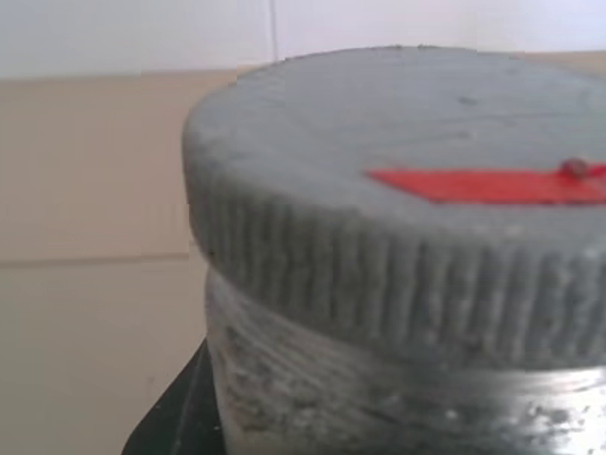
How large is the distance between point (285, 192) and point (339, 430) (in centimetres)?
2.2

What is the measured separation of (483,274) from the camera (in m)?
0.048

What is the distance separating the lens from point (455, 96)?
6.4 cm

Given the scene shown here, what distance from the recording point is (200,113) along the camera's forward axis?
63 mm

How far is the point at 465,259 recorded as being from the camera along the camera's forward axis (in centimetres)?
4.8

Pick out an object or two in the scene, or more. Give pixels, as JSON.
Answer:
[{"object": "jar", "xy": [453, 425]}]

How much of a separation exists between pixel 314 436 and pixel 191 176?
27 mm

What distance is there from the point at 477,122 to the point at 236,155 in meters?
0.024

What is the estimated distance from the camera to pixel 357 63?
7.2cm

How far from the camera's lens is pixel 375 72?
0.069 metres

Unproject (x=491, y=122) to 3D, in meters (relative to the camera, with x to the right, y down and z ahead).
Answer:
(0.019, -0.011, 0.060)

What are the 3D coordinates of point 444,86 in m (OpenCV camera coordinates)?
(0.016, -0.016, 0.066)

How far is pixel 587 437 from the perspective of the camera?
5.1 centimetres

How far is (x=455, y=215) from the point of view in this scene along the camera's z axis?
0.049 metres
